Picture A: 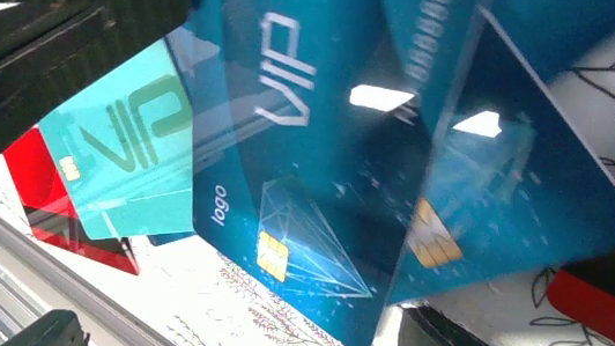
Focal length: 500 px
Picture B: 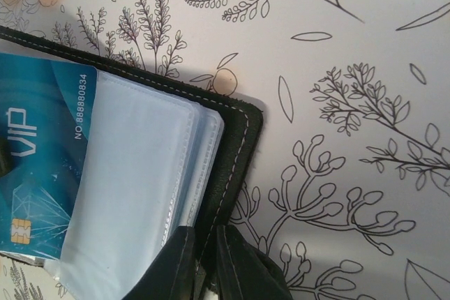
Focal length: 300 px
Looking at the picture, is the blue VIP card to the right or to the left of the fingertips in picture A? Right
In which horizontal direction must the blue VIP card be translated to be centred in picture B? Right
